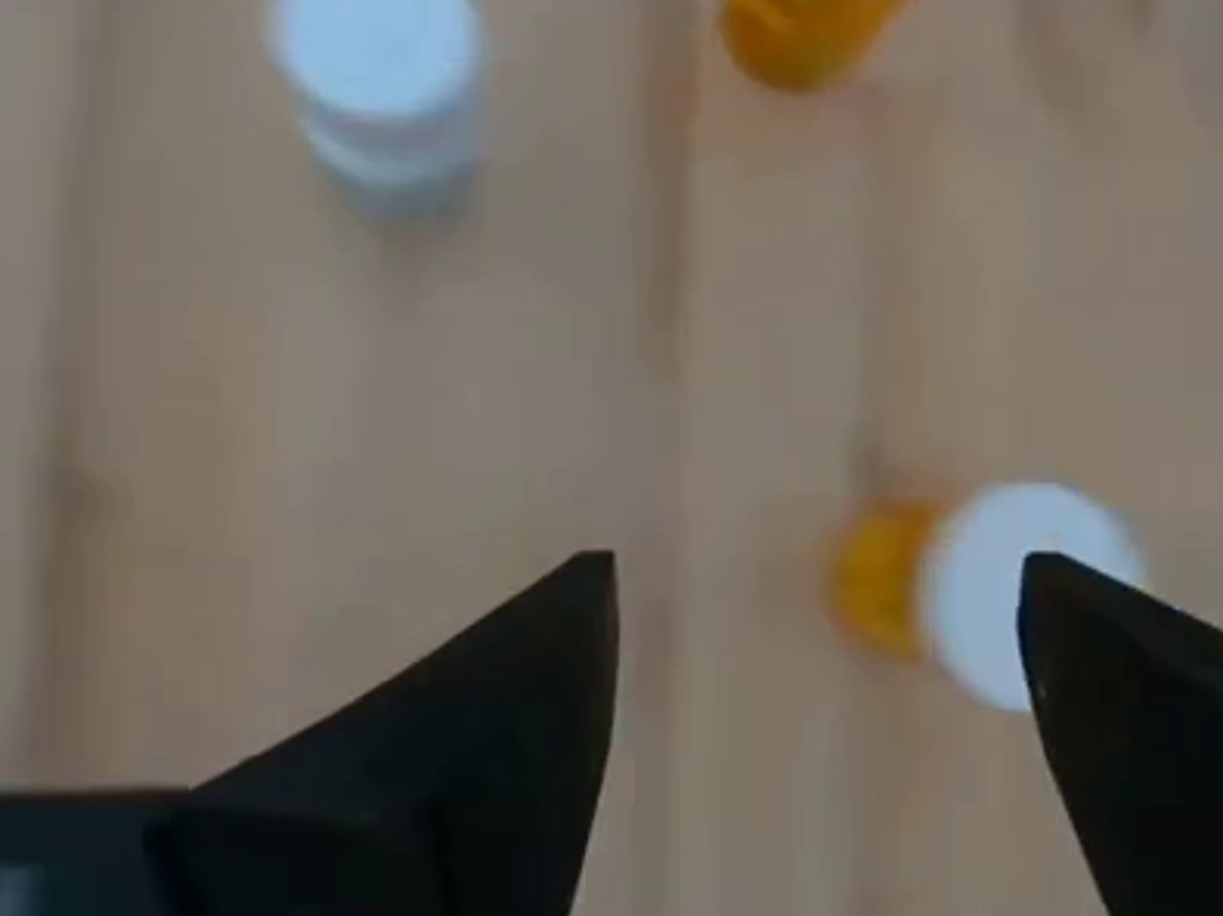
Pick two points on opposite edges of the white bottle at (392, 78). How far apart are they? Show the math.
True span ≈ 3.1 cm
Edges: (289, 78), (478, 78)
Span in pixels = 478 − 289 = 189 px
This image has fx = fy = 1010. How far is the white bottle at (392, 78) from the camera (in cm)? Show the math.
Distance from the camera = focal length × true span / span in pixels = 1010 × 3.1 / 189 = 16.6 cm
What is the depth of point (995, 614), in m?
0.203
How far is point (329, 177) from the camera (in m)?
0.234
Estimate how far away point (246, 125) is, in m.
0.230
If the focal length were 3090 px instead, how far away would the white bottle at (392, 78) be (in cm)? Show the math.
Distance from the camera = focal length × true span / span in pixels = 3090 × 3.1 / 189 = 50.7 cm
